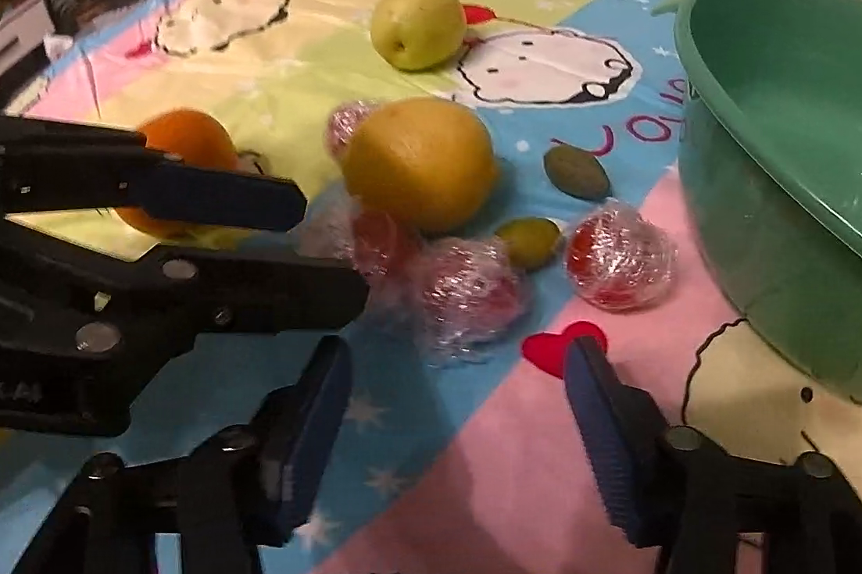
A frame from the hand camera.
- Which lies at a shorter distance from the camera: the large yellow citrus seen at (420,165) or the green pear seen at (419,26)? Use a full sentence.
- Looking at the large yellow citrus seen at (420,165) and the green pear seen at (419,26), what sits nearer the lens is the large yellow citrus.
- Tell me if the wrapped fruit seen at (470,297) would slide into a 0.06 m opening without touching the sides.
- Yes.
